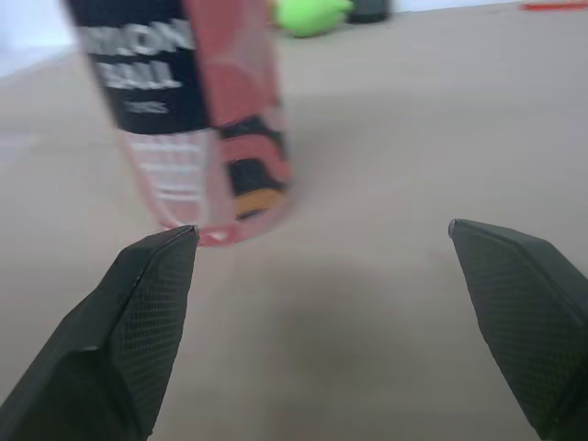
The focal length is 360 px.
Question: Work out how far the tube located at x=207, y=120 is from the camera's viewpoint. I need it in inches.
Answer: It's 5.0 in away.

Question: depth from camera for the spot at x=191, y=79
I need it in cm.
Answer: Looks like 11.9 cm.

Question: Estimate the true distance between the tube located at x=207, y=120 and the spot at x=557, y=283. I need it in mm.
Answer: Best guess: 111 mm.

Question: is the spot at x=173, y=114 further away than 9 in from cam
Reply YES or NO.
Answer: NO

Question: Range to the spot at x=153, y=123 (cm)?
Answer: The spot at x=153, y=123 sits about 12.6 cm away.

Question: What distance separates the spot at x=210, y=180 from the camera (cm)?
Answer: It's roughly 14.1 cm from the lens.

